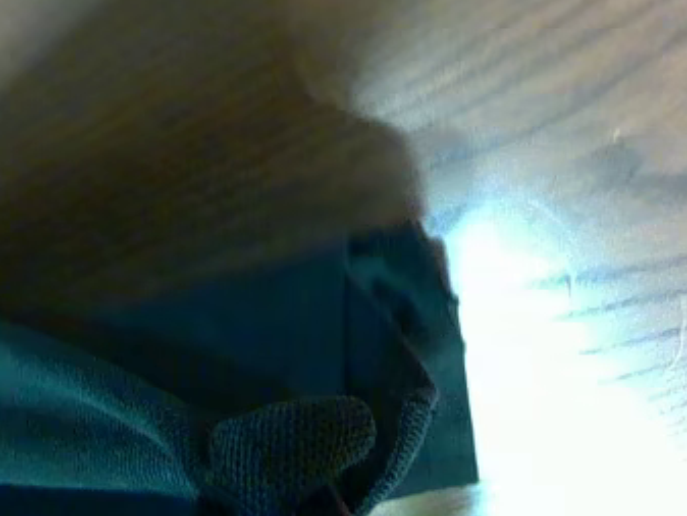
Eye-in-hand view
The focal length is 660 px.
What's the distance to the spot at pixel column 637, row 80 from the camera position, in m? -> It's roughly 0.221 meters from the lens.
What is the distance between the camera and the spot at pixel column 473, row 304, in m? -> Roughly 0.258 meters.
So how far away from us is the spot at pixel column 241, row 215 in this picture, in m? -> Somewhere near 0.241 meters.
